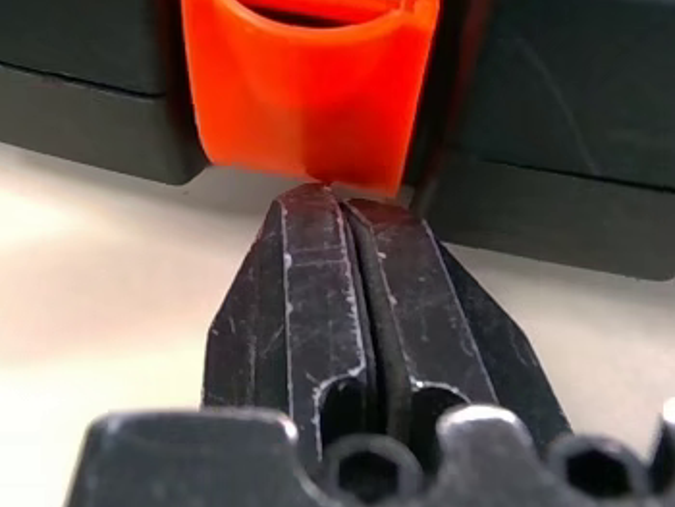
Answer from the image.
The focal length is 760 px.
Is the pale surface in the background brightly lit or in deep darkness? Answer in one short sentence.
The pale surface is brightly lit.

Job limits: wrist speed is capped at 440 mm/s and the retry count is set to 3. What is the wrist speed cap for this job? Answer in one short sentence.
The wrist speed is capped at 440 mm/s.

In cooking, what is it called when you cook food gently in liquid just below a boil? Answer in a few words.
Simmering

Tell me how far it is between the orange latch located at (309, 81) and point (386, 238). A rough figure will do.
2 centimeters

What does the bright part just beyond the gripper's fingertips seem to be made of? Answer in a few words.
Smooth, shiny plastic

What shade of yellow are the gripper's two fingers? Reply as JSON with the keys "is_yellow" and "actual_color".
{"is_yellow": false, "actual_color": "black"}

